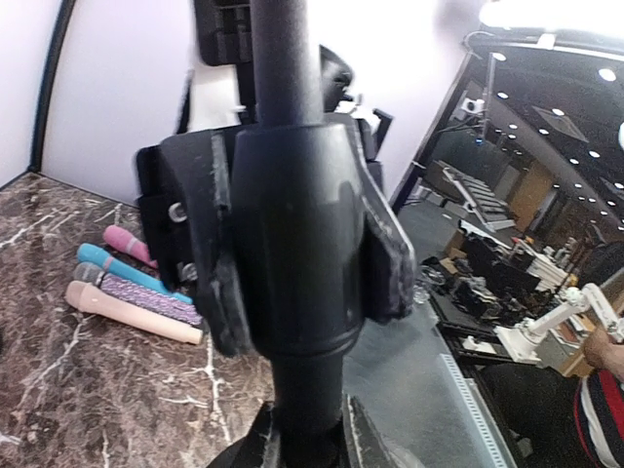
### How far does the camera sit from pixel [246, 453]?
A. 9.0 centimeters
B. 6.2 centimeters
B

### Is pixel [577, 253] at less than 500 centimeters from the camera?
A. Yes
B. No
A

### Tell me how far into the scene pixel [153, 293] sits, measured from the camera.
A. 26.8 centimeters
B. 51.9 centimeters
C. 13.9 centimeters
B

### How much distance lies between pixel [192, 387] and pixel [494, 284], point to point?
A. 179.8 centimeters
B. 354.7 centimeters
B

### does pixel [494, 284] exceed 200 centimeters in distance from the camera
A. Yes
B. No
A

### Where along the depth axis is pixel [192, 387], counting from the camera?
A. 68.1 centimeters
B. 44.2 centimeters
B

